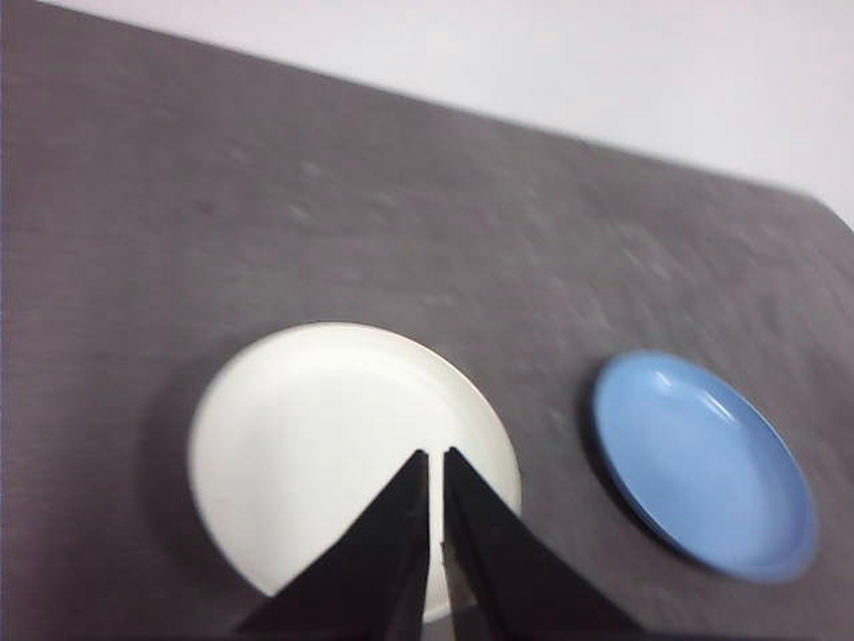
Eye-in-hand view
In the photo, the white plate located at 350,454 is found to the left of the gripper.
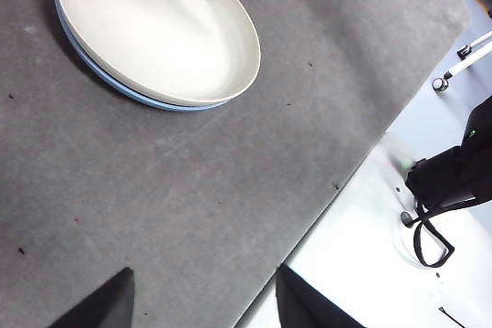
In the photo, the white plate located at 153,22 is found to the left of the gripper.
